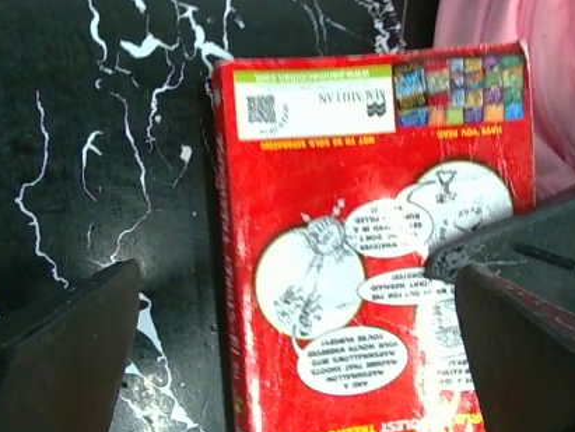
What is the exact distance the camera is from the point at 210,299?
0.234 metres

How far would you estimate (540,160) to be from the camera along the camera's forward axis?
25.6 cm

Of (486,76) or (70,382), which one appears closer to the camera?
(70,382)

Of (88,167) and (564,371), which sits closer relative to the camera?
(564,371)

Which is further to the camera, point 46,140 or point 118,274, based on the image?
point 46,140

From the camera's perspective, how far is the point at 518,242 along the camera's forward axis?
0.714 feet

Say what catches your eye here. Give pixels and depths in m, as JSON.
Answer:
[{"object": "book", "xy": [371, 284], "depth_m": 0.232}]

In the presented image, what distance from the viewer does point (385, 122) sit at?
0.754 ft

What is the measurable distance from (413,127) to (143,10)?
12.5 centimetres

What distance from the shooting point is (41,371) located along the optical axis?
0.313ft

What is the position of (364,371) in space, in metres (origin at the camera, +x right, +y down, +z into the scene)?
(0.033, 0.066, 0.231)

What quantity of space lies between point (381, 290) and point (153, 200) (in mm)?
102

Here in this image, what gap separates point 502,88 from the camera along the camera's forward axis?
0.728 feet

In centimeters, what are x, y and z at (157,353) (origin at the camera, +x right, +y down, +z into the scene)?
(-5.2, 5.5, 22.2)

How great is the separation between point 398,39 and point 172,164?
147 mm

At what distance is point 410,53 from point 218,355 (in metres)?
0.152

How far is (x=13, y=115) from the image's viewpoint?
0.203 metres

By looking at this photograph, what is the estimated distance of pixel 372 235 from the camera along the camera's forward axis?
231mm
